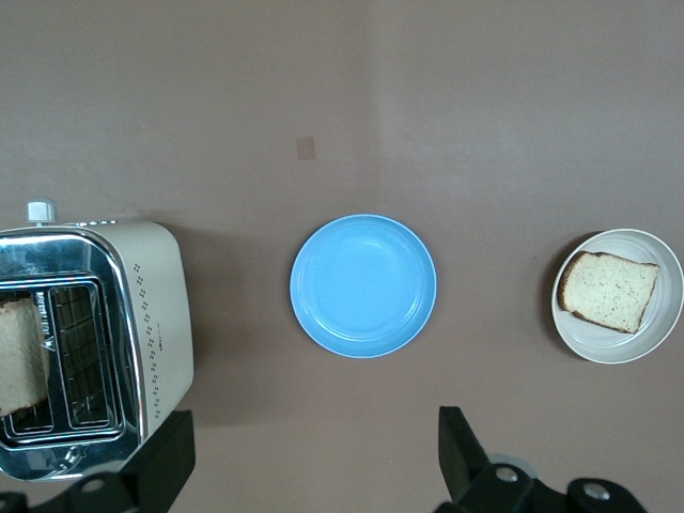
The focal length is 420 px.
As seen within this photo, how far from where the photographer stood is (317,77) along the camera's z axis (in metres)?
0.542

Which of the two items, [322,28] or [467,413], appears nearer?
[322,28]

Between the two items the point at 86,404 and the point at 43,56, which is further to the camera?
the point at 43,56

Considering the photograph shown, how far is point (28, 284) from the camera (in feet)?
1.230

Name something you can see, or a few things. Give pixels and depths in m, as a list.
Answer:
- toaster (95, 331): 0.395 m

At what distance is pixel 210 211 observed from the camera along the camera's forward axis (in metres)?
0.556

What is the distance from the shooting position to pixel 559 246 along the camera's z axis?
59.5 cm

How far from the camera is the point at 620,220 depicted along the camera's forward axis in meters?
0.596

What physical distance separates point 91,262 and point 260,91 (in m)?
0.301

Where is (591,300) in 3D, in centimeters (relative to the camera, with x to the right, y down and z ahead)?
(35.2, 5.7, 58.8)

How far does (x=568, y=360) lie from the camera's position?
0.619m

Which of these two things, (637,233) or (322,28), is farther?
(637,233)

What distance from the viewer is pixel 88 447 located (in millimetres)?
404

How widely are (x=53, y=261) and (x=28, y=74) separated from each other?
0.307 metres

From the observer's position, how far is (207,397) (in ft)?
1.937

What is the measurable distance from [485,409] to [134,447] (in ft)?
1.555

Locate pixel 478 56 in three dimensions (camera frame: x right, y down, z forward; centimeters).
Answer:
(17.8, -27.6, 55.2)

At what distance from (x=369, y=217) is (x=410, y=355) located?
21.1cm
